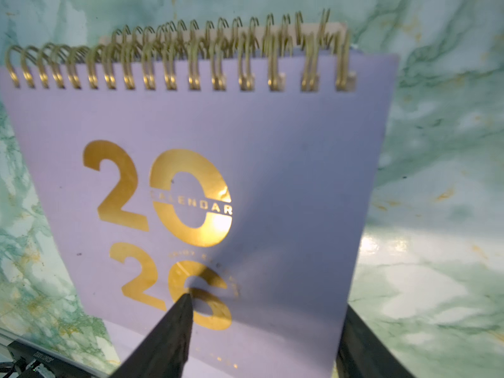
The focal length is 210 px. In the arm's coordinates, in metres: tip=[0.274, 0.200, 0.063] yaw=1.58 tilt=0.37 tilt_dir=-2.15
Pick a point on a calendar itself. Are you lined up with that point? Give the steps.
Calendar itself: at (202, 145)
Going straight down, the gripper lands at: (255, 305)
Offset right in the image ~ -0.012 m
Offset up in the image ~ 0.068 m
Image right, in the arm's axes = (cos(yaw), sin(yaw)) = (cos(1.58), sin(1.58)) = (-0.009, 1.000)
Image up, in the arm's axes = (-sin(yaw), cos(yaw)) = (-1.000, -0.009)
Move = offset right * image right + offset up * image up = -0.012 * (-0.009, 1.000) + 0.068 * (-1.000, -0.009) = (-0.068, -0.013) m
Goal = tip + move = (0.274, 0.200) + (-0.068, -0.013) = (0.206, 0.187) m
Length of the move = sqrt((-0.068)**2 + (-0.013)**2) = 0.069 m
Lined up (within 0.02 m)? 0.069 >= 0.02, so no
